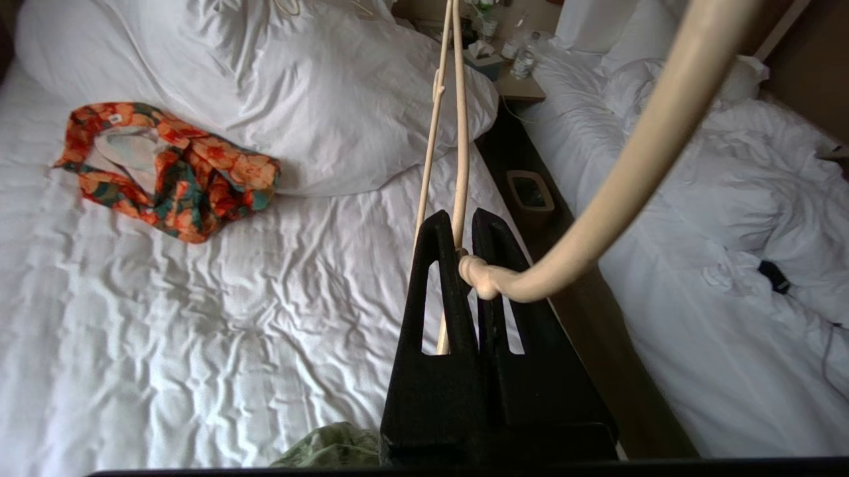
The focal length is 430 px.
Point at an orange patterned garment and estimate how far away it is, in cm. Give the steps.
Location: (172, 176)
Opposite edges: (67, 129), (255, 211)
Size in the image = sqrt((255 - 67)**2 + (211 - 129)**2) = 205 px
True size ~ 43.7 cm
Distance = focal length * true size / size in the image = 430 * 43.7 / 205 = 91.7 cm
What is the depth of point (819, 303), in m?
1.20
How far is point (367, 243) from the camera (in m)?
0.98
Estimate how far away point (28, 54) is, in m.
0.97
